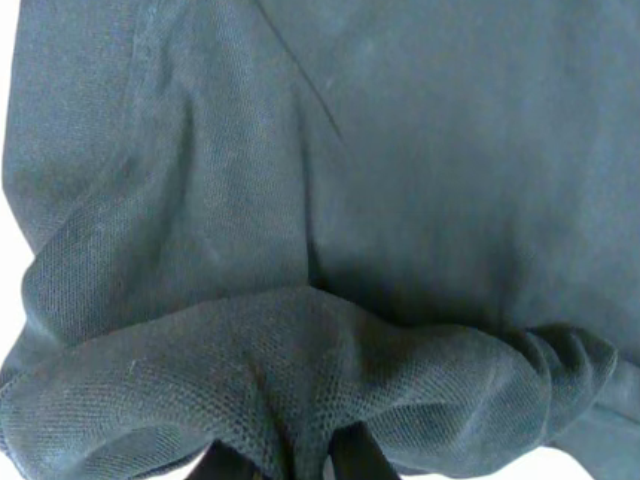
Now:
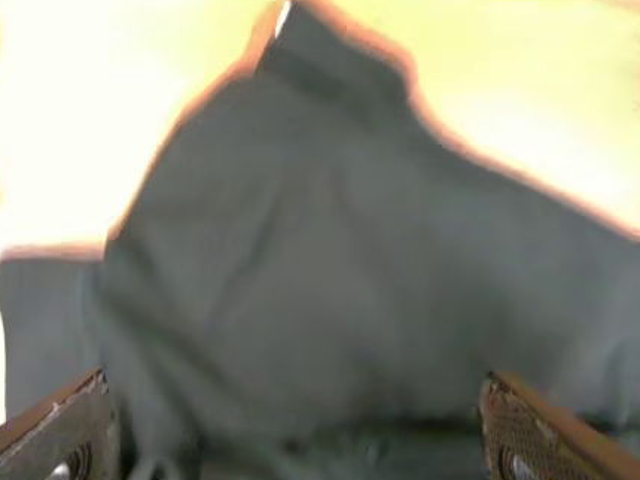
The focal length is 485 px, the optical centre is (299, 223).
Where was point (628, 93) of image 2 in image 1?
out of view
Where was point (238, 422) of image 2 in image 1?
[331, 203]
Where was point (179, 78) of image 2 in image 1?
out of view
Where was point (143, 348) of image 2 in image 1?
[231, 56]
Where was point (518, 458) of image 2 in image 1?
on the gripper
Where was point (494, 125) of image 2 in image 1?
out of view
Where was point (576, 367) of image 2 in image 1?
out of view
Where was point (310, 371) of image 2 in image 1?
[439, 169]
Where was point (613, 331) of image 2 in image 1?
out of view
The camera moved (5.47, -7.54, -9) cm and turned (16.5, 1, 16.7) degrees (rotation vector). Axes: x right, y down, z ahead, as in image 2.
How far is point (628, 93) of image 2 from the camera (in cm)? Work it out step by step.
In image 1: out of view, so can't triangulate
Estimated depth ≈ 44.3 cm
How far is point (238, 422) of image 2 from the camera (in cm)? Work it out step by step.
In image 1: (331, 203)
Lens distortion: small
Corrected for the turn = (331, 203) rotated by (-16.5, -1, -16.7) degrees = (337, 336)
Shift in x = 337 − 238 = 99 px
Pixels from centre = 337 − 299 = 38 px
Depth = (focal length × move right − pixels from centre × move ahead) ÷ shift = (485 × 5.47 − 38 × (-9)) ÷ 99 = (2652.95 − (-342)) ÷ 99 = 2994.95 ÷ 99 = 30.3 cm
